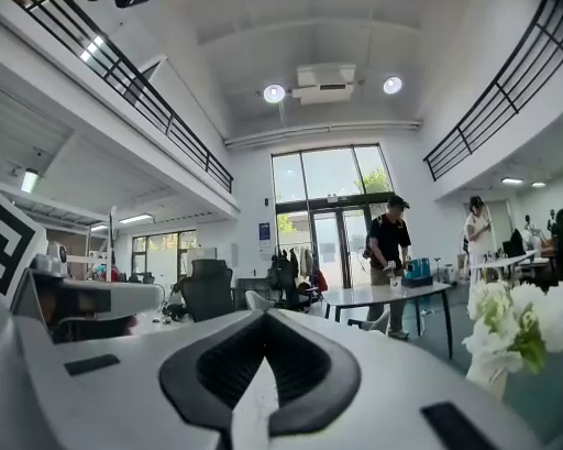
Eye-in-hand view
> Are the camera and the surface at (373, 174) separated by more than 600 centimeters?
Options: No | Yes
No
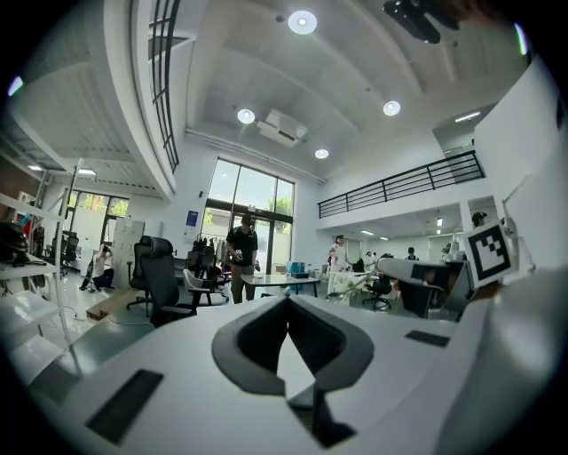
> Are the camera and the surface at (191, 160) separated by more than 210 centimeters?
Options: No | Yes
Yes
